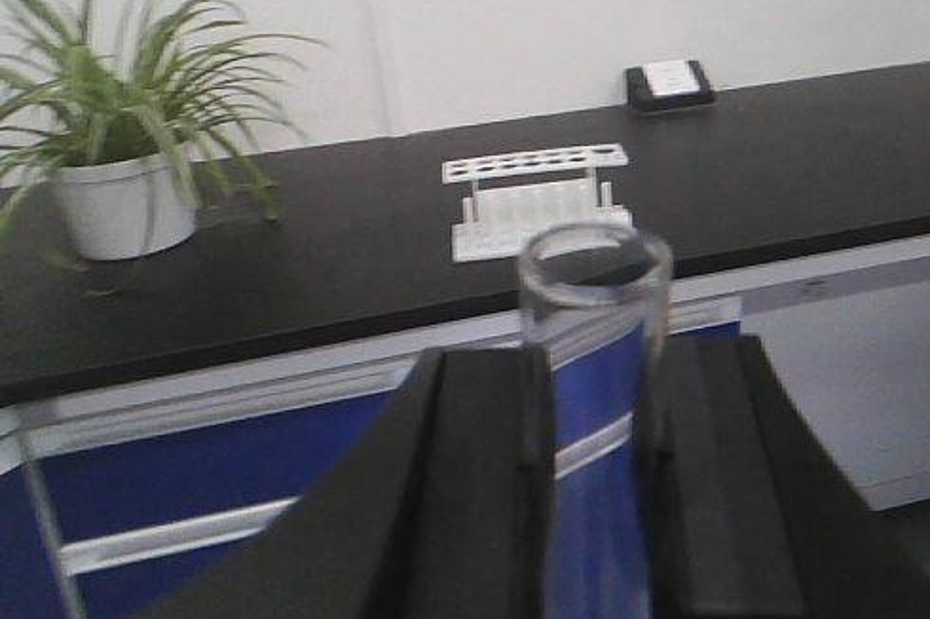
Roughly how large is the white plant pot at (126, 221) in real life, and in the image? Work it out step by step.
Physical span ~ 12.6 cm
Endpoints: (118, 162), (132, 258)
Span in pixels = sqrt((132 - 118)**2 + (258 - 162)**2) = 97 px
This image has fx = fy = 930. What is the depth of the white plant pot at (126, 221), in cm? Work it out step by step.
Distance = focal length * physical span / span in pixels = 930 * 12.6 / 97 = 120.8 cm
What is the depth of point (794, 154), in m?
1.376
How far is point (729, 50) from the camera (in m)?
1.778
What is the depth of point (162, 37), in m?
1.257
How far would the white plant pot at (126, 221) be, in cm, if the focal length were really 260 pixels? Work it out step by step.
Distance = focal length * physical span / span in pixels = 260 * 12.6 / 97 = 33.8 cm
